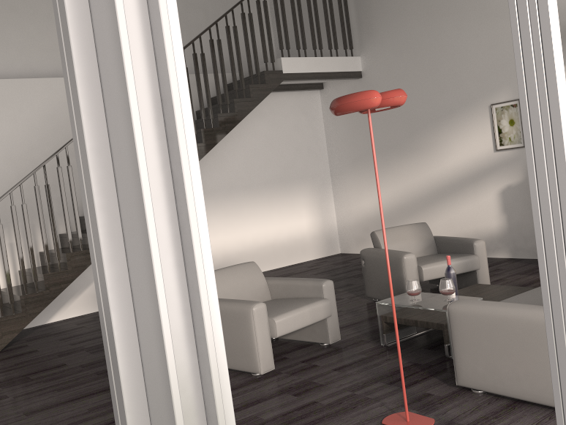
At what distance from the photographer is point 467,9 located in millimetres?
8213

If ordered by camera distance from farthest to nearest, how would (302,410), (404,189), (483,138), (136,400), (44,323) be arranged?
(404,189) > (483,138) > (44,323) > (302,410) > (136,400)

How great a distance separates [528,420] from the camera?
11.2ft

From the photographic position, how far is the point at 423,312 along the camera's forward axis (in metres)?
4.95

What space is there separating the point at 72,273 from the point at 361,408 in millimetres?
4242

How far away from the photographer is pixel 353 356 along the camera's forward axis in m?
4.91

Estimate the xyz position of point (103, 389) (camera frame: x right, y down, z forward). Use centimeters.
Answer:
(-136, 134, 484)

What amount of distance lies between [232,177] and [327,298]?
4.61 metres

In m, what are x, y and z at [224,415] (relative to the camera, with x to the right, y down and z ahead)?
(-0.13, 0.46, 1.47)

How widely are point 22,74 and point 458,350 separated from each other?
23.5ft

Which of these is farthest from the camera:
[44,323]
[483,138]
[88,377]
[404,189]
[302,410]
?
[404,189]

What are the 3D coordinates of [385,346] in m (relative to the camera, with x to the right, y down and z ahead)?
(0.79, 1.04, 5.07)

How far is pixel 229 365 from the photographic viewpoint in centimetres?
484

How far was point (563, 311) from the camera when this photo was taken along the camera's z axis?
2451mm

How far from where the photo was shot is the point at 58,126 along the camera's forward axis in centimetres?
796

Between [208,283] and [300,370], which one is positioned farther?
[300,370]

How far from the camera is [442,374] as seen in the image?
4.27 m

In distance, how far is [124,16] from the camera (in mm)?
1294

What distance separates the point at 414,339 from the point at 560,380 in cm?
269

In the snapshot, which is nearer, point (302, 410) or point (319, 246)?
point (302, 410)

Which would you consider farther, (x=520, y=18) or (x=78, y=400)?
(x=78, y=400)

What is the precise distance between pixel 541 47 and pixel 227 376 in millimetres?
1681

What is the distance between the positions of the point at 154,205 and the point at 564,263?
167 cm
